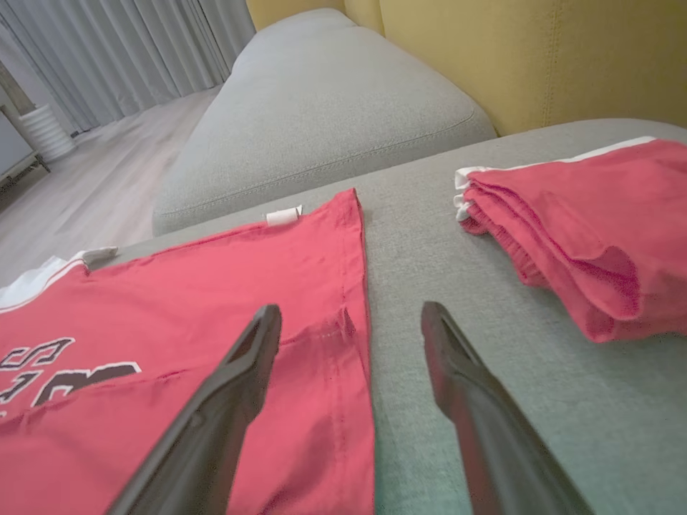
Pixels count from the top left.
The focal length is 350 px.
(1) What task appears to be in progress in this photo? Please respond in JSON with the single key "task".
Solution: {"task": "folding clothes"}
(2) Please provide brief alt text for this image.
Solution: Gripper above red garments on a sofa
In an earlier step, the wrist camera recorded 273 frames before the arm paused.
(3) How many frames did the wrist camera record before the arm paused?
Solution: 273 frames
(4) how far is pixel (494, 186) from pixel (95, 189) in real life
Solution: It's about 2.249 meters.
(5) How much distance lies between the jersey seen at (187, 315) and pixel (348, 160), point to point?
Solution: Around 0.342 meters, point to point.
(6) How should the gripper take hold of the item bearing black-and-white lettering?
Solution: Pinch its edge gently, without snagging the fabric
(7) In three-dimensional space, how far apart are pixel (342, 254) and pixel (72, 85)?
Solution: Around 4.198 meters.
